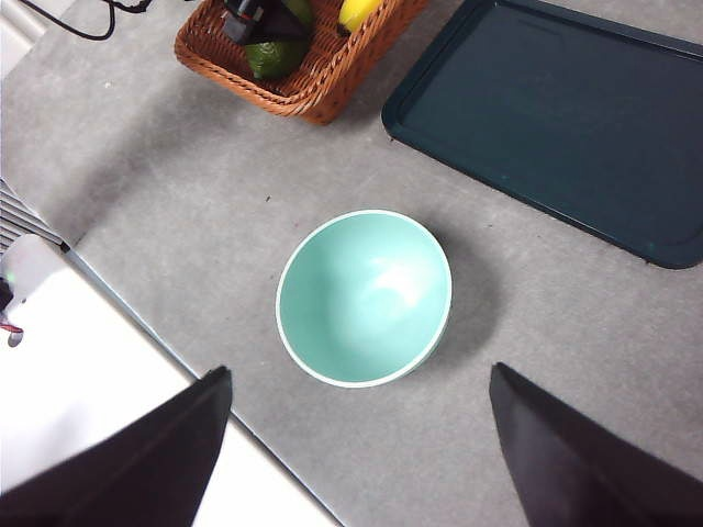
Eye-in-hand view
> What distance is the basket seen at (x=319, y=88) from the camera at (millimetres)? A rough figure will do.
387 mm.
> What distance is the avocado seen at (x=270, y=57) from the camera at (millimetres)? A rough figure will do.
448 mm.
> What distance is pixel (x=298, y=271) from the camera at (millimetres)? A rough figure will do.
346 mm.
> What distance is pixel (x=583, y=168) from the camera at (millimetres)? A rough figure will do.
356 mm.
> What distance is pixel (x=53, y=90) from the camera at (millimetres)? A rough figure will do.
619 mm.
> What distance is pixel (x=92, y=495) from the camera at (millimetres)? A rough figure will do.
71 mm.
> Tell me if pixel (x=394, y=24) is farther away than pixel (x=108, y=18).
No.
